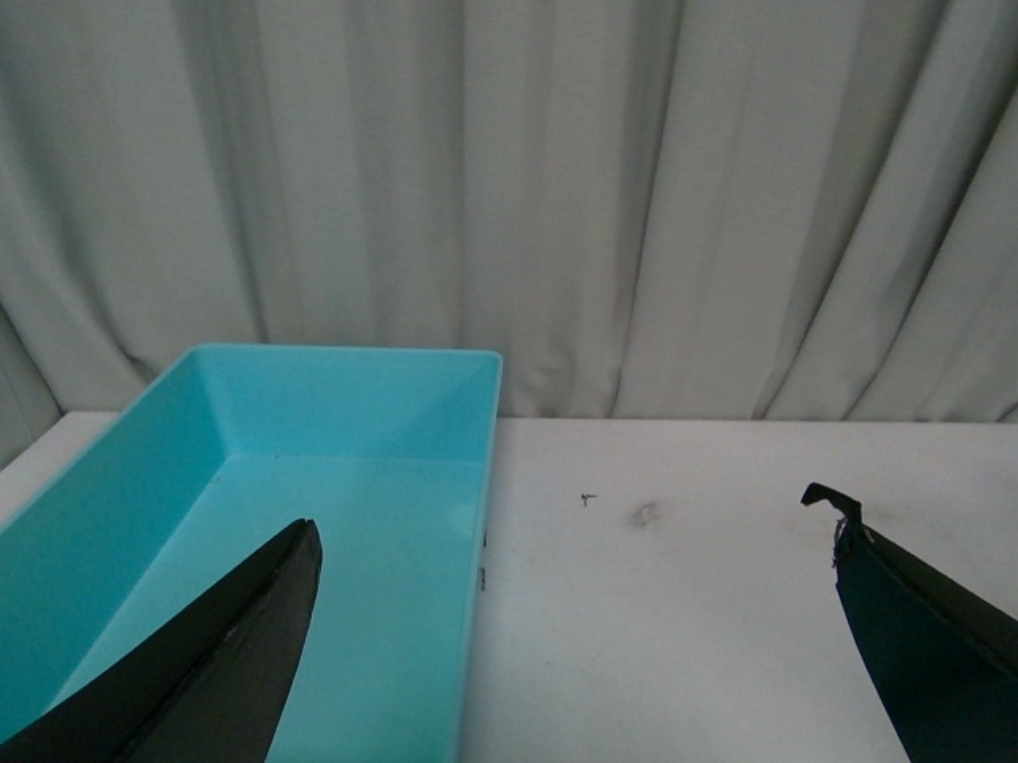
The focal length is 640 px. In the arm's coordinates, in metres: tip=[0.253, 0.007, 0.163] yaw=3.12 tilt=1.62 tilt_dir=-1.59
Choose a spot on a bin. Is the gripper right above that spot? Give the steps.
Bin: at (334, 352)
Where the gripper would land: below the picture
Error right in the picture ≈ -0.136 m
Error up in the picture ≈ 0.360 m
Picture right, in the arm's axes = (cos(yaw), sin(yaw)) = (cos(3.12), sin(3.12)) = (-1.000, 0.022)
Picture up, in the arm's axes = (-sin(yaw), cos(yaw)) = (-0.022, -1.000)
Move = error right × picture right + error up × picture up = -0.136 × (-1.000, 0.022) + 0.360 × (-0.022, -1.000) = (0.128, -0.363) m
New position = tip + move = (0.253, 0.007) + (0.128, -0.363) = (0.381, -0.356) m
Length of the move = √(0.128² + (-0.363)²) = 0.385 m
Lined up (within 0.02 m)? 0.385 ≥ 0.02, so no
